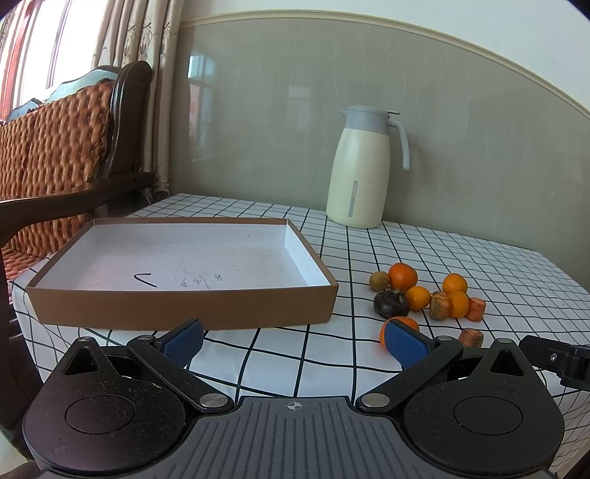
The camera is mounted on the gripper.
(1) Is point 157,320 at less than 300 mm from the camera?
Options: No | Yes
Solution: Yes
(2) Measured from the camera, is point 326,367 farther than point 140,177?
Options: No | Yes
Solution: No
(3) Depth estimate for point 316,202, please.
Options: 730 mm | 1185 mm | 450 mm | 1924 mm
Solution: 730 mm
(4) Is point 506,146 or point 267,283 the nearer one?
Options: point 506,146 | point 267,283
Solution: point 267,283
